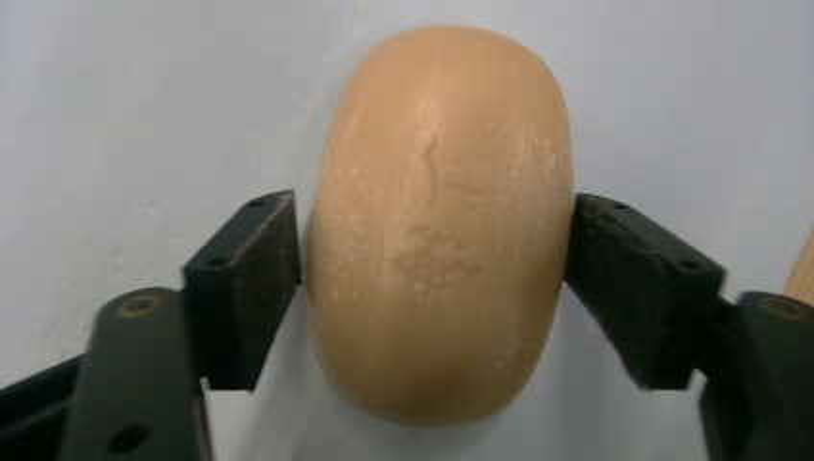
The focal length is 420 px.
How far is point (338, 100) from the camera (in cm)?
10.7
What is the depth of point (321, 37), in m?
0.114
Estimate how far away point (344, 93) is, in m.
0.097
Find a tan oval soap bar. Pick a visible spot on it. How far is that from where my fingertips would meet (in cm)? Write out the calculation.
Where the fingertips would meet: pixel (425, 212), depth ≈ 10.8 cm
Tan oval soap bar: pixel (442, 219), depth ≈ 8.1 cm
Forward = object depth - fingertip depth = 8.1 - 10.8 = -2.7 cm
Right of the fingertips ≈ 0.2 cm
Down from the fingertips ≈ 0.3 cm
Total distance = sqrt(forward^2 + right^2 + down^2) = sqrt((-2.7)^2 + 0.2^2 + 0.3^2) = 2.7 cm
